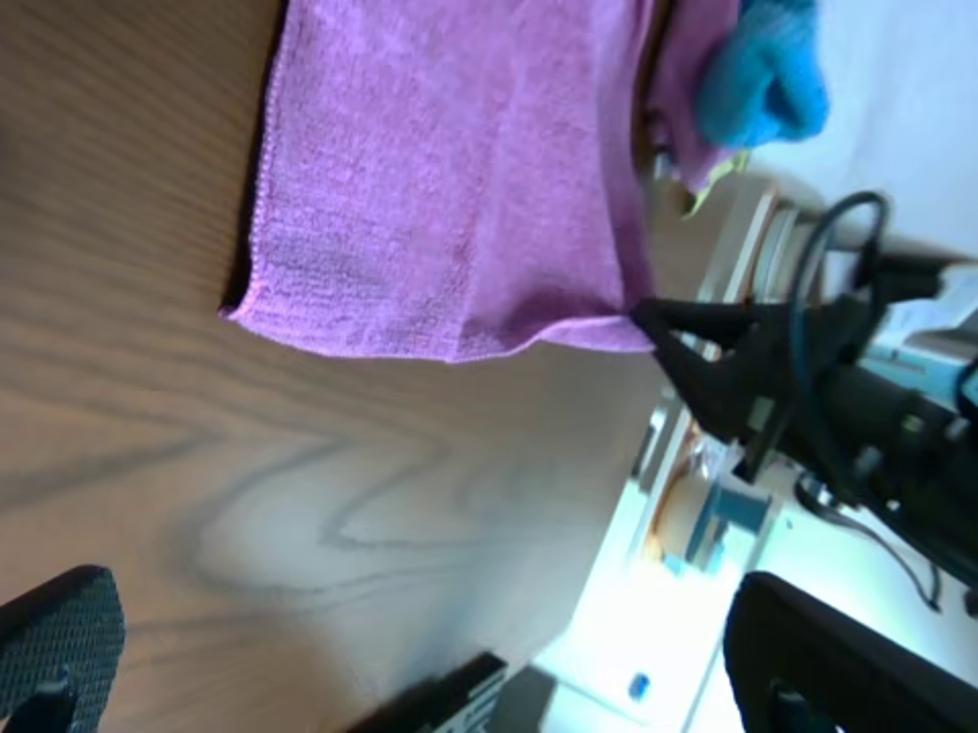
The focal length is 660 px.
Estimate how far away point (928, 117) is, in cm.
85.6
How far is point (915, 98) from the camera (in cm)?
82.7
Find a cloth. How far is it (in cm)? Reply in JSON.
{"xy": [763, 94], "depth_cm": 46.6}
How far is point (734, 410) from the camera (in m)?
0.316
